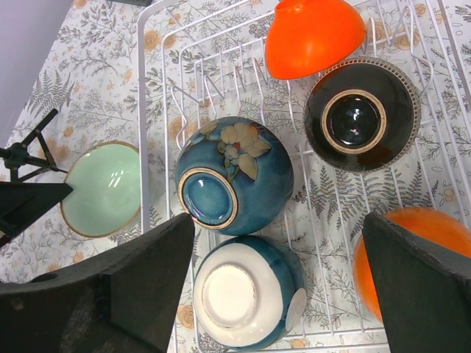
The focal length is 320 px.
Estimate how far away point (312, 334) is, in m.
0.32
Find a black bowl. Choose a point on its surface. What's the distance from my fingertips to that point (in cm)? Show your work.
Where the fingertips would meet: at (278, 219), depth ≈ 14.9 cm
Black bowl: at (362, 109), depth ≈ 25.9 cm
Ahead = object depth − fingertip depth = 25.9 − 14.9 = 11.0 cm
Right of the fingertips ≈ 6.8 cm
Down from the fingertips ≈ -7.6 cm
Distance = √(ahead² + right² + down²) = √(11.0² + 6.8² + (-7.6)²) = 15.0 cm
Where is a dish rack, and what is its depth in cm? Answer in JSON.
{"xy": [213, 84], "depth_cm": 45.0}
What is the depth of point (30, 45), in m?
0.62
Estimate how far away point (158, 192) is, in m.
0.45
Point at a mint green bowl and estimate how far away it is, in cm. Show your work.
Location: (100, 209)
Opposite edges: (100, 144), (100, 237)
Span in the image = 237 − 144 = 93 px
True span ≈ 11.6 cm
Distance from the camera = focal length × true span / span in the image = 320 × 11.6 / 93 = 39.9 cm
